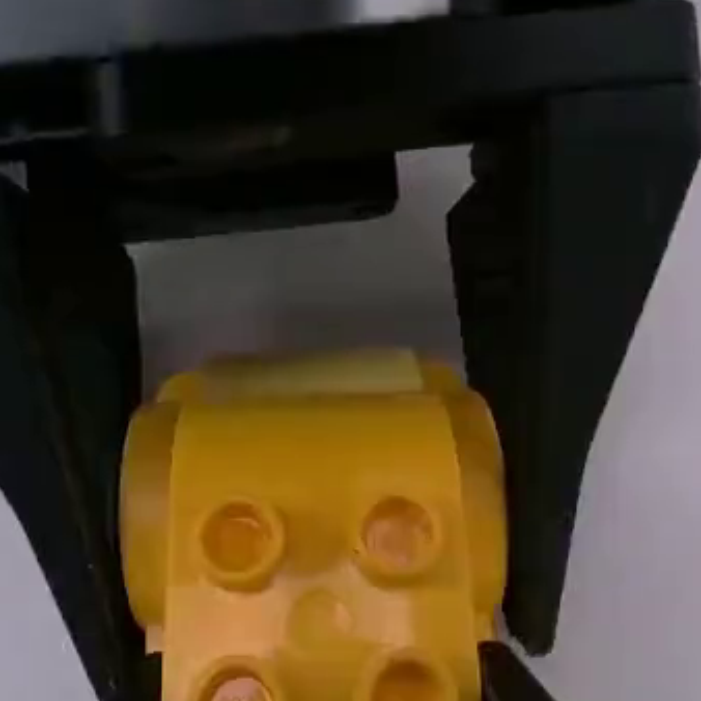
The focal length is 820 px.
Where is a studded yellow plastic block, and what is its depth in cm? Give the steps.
Location: (312, 502)
Edge pixels: (137, 618), (492, 618)
Size in pixels = 492 − 137 = 355 px
Physical size ≈ 4.0 cm
Depth = focal length × physical size ÷ size in pixels = 820 × 4.0 ÷ 355 = 9.2 cm
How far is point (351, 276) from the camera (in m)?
0.161
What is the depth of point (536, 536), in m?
0.107
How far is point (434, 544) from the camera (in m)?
0.083
